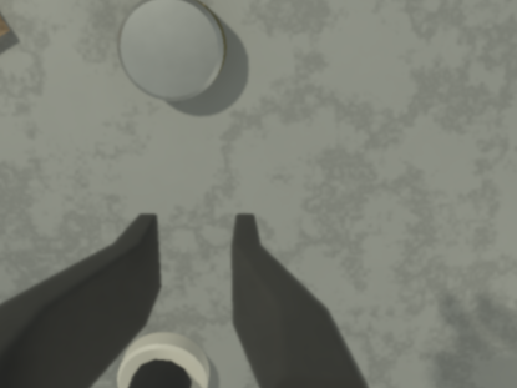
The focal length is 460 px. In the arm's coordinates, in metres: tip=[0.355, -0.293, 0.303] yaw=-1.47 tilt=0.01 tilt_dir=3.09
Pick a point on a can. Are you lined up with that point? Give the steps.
Can: pixel (171, 46)
Where the gripper would land: (244, 90)
Gap right in the image ≈ -0.056 m
Gap up in the image ≈ 0.041 m
Image right, in the arm's axes = (cos(yaw), sin(yaw)) = (cos(-1.47), sin(-1.47)) = (0.101, -0.995)
Image up, in the arm's axes = (-sin(yaw), cos(yaw)) = (0.995, 0.101)
Move = gap right × image right + gap up × image up = -0.056 × (0.101, -0.995) + 0.041 × (0.995, 0.101) = (0.035, 0.060) m
Target = tip + move = (0.355, -0.293) + (0.035, 0.060) = (0.390, -0.233) m
Distance to move = √(0.035² + 0.060²) = 0.069 m
Lined up (within 0.02 m)? 0.069 ≥ 0.02, so no
